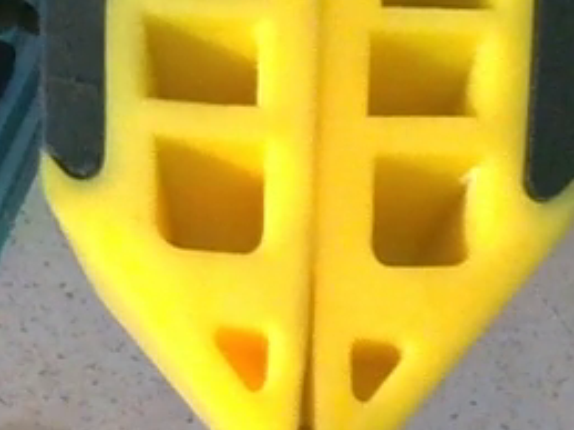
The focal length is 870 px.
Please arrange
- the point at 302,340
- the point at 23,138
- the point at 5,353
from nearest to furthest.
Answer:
1. the point at 302,340
2. the point at 5,353
3. the point at 23,138

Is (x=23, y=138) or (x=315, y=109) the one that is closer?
(x=315, y=109)

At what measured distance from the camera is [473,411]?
425mm

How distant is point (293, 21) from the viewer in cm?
7.9

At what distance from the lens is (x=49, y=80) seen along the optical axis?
0.080 metres

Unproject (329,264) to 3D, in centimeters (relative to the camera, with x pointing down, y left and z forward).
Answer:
(0.5, -0.4, 8.0)

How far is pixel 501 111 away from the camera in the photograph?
81mm

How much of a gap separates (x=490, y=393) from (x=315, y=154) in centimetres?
38.3

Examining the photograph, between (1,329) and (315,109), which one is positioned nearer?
(315,109)

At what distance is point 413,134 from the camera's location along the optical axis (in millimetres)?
80

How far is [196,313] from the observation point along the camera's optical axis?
0.079m

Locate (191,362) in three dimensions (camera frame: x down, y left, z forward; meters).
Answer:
(0.014, 0.009, 0.080)

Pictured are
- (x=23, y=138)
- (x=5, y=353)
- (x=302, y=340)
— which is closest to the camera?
(x=302, y=340)

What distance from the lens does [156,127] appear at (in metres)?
0.079

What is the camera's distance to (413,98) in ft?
0.282

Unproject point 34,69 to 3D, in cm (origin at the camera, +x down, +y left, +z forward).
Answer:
(-8.2, 14.4, 49.6)

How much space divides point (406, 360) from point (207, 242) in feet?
0.078

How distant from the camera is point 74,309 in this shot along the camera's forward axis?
1.284 ft

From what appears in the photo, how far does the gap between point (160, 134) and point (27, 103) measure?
16.61 inches

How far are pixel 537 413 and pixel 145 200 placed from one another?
398 millimetres

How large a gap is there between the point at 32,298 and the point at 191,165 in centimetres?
32.7

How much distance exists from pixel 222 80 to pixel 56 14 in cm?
1.7
